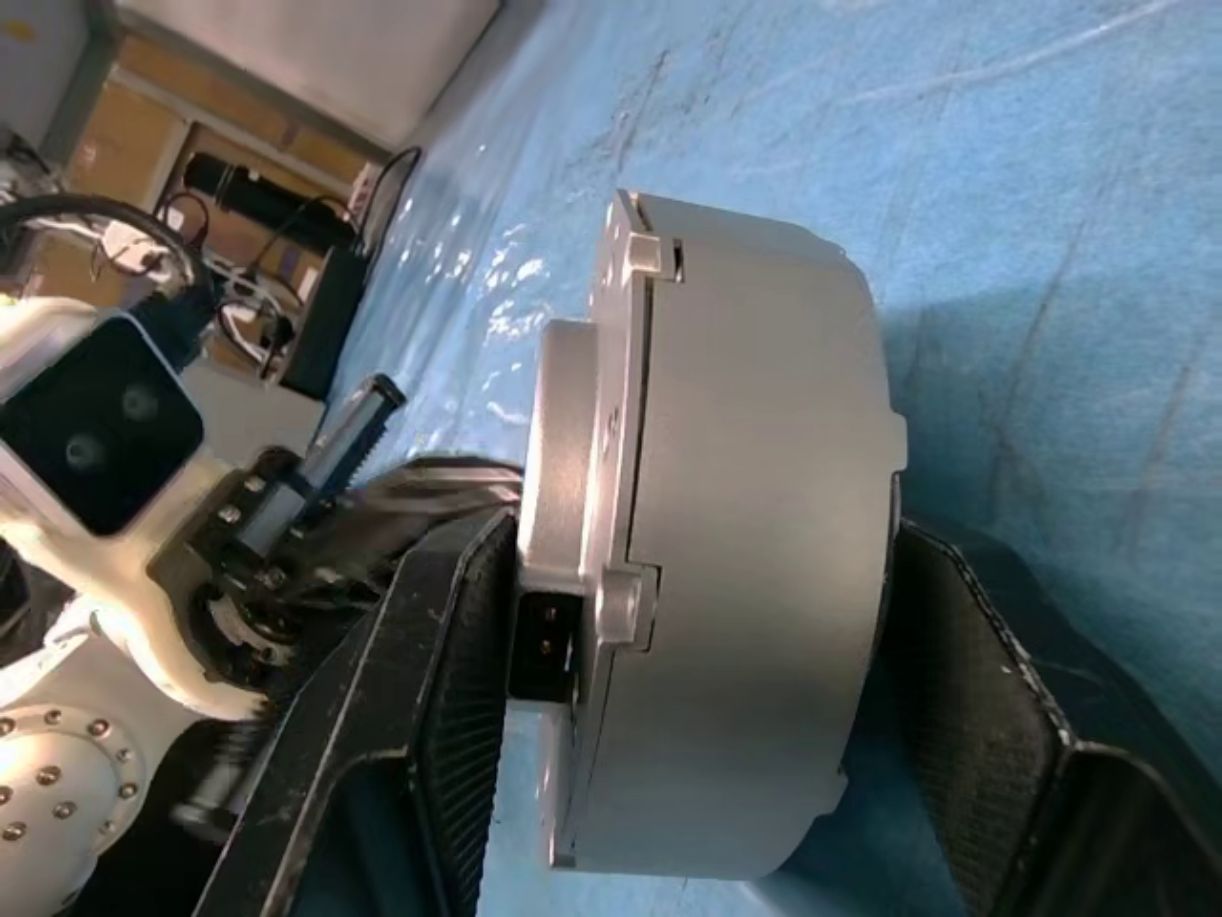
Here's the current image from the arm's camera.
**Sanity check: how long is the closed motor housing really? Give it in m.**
0.09

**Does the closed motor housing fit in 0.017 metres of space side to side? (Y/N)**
N.

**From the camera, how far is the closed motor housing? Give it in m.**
0.07

